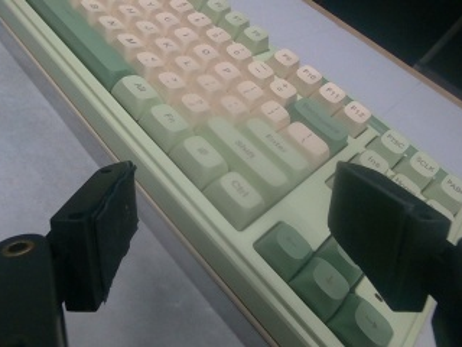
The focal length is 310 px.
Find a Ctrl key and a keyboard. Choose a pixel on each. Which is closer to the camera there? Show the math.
Ctrl key: pixel (231, 193), depth ≈ 12.7 cm
Keyboard: pixel (204, 103), depth ≈ 15.6 cm
Compare the depths: 12.7 < 15.6
Closer to the camera: Ctrl key
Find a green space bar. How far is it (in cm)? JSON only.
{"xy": [106, 64], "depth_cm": 15.5}
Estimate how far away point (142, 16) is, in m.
0.193
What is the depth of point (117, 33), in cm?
17.6
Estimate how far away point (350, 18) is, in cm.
153.8
